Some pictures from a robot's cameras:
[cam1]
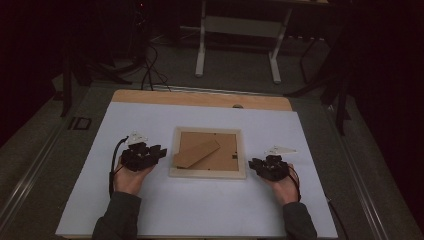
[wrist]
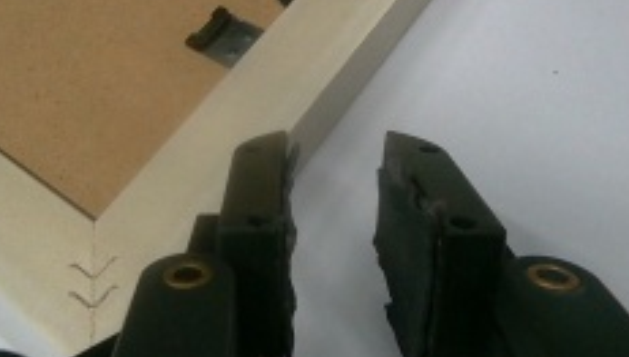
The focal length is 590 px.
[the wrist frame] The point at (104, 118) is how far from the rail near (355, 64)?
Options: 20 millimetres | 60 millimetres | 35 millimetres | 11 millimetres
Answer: 60 millimetres
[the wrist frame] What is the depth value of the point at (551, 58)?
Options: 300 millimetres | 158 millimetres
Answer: 158 millimetres
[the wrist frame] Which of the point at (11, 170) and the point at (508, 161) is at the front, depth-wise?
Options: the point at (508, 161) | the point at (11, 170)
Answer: the point at (11, 170)
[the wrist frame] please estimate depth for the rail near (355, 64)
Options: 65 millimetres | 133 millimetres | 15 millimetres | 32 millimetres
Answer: 133 millimetres
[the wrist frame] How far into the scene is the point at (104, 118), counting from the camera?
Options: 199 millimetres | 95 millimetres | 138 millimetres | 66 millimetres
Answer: 138 millimetres
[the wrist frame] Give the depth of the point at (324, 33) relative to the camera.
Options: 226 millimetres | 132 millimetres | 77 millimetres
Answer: 132 millimetres
